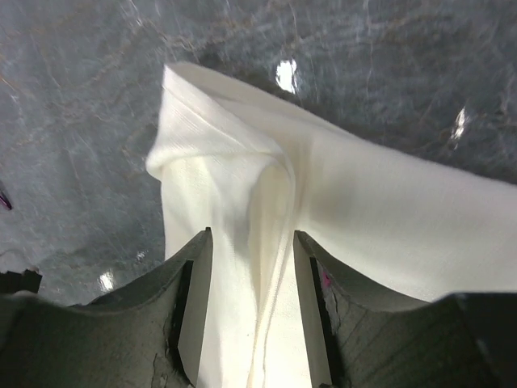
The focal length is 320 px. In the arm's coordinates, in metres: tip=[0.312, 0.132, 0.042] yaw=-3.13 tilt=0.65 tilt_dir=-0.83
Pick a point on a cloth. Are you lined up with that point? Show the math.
Cloth: pixel (250, 167)
Spot straight below the gripper: (265, 225)
Gap right in the image ≈ -0.007 m
Gap up in the image ≈ 0.031 m
Image right, in the arm's axes = (cos(yaw), sin(yaw)) = (cos(-3.13), sin(-3.13)) = (-1.000, -0.012)
Image up, in the arm's axes = (-sin(yaw), cos(yaw)) = (0.012, -1.000)
Move = gap right * image right + gap up * image up = -0.007 * (-1.000, -0.012) + 0.031 * (0.012, -1.000) = (0.007, -0.031) m
Target = tip + move = (0.312, 0.132) + (0.007, -0.031) = (0.319, 0.101) m
Length of the move = sqrt(0.007^2 + (-0.031)^2) = 0.032 m
Lined up (within 0.02 m)? 0.032 >= 0.02, so no
